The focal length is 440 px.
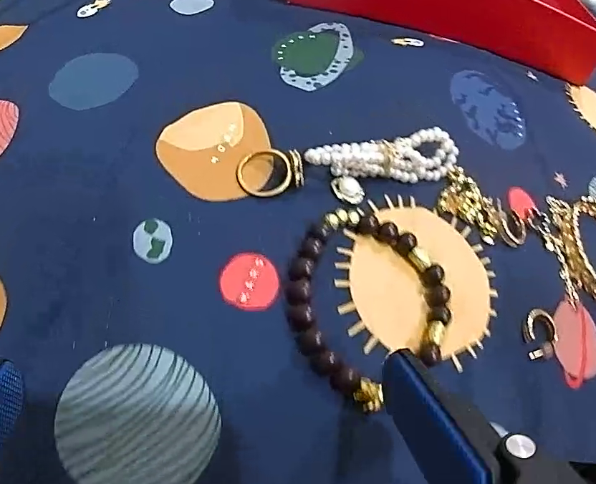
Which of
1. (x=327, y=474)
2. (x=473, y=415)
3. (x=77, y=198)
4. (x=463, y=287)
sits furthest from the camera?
(x=463, y=287)

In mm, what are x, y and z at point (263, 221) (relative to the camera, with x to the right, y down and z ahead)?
(-12, -7, 153)

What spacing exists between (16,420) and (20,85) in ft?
0.48

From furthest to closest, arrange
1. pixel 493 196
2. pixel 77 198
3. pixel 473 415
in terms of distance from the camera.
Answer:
1. pixel 493 196
2. pixel 77 198
3. pixel 473 415

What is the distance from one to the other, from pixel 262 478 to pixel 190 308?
5.6cm

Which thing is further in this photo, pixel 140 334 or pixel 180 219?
pixel 180 219

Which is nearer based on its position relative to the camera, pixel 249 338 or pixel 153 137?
pixel 249 338

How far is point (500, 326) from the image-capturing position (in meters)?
0.15

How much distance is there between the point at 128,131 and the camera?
159mm

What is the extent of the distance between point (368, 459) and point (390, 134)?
13.2 cm

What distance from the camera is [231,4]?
0.733ft

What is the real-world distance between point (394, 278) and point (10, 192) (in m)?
0.14

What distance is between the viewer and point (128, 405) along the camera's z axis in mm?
111

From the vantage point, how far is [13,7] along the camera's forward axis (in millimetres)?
196

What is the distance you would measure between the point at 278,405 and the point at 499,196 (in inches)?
5.43

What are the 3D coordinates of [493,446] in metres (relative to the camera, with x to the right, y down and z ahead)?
(0.043, 0.042, 0.080)

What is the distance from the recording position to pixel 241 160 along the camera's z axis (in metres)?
0.16

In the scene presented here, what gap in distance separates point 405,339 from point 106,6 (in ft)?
0.73

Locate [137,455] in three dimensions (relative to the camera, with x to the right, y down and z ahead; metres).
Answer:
(-0.041, 0.059, 0.104)

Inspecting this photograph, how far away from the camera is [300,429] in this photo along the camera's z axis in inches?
4.73

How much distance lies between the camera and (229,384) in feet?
0.40

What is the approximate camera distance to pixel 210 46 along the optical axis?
0.20 meters
